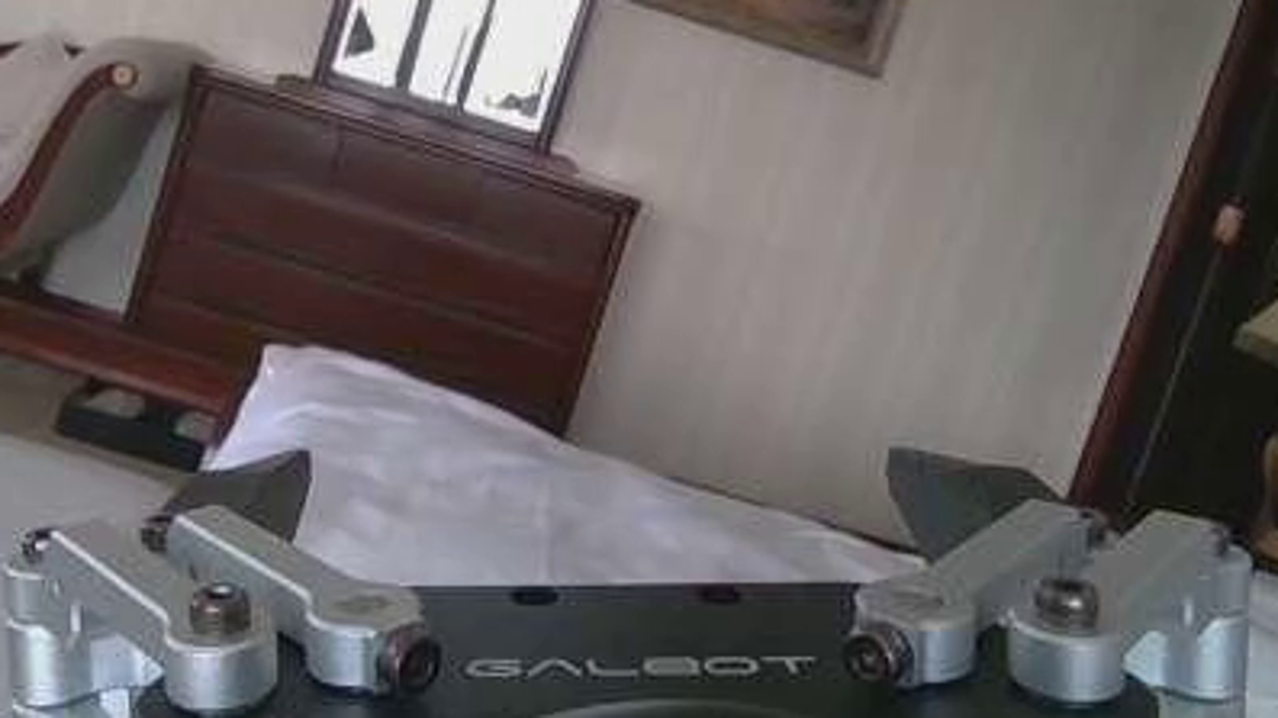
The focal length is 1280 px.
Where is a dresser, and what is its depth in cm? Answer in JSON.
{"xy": [323, 217], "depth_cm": 315.6}
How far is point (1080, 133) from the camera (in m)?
3.688
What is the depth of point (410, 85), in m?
3.554
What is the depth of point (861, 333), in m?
3.713
